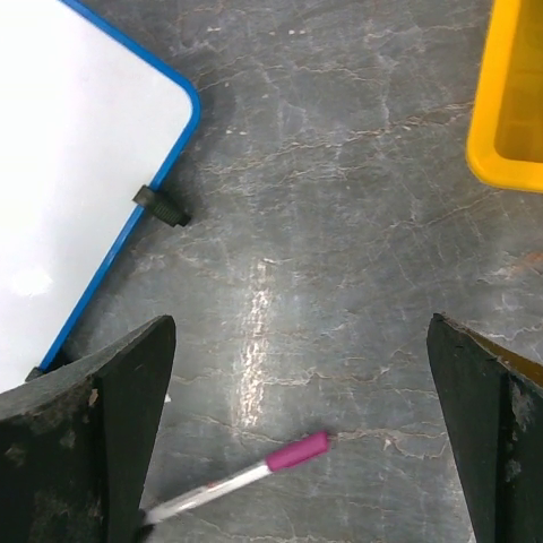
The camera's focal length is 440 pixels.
**Question:** Would a 220 millimeters advance of the TCP along its approach vector fall short of the whiteboard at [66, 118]? (Y/N)
**Answer:** N

**Question:** Report the distance the magenta marker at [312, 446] lies ahead of the fingertips along the gripper's heading.
**Answer:** 10 millimeters

**Question:** Where does the whiteboard sit laterally compared with the fingertips?
**Answer:** Left 140 millimeters

**Question:** sideways offset the magenta marker vs gripper
**Answer:** Right 6 millimeters

